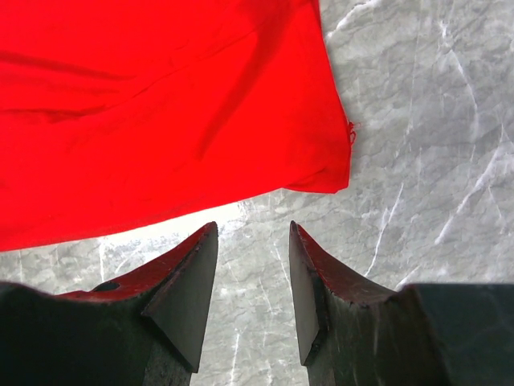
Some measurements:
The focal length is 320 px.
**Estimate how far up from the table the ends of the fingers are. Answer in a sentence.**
The fingertips are 9.8 centimeters off the table.

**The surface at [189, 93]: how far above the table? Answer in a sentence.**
Measured up from the table, the surface at [189, 93] is at 0.0 centimeters.

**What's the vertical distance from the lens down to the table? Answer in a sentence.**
The lens's height over the table is 23.6 centimeters.

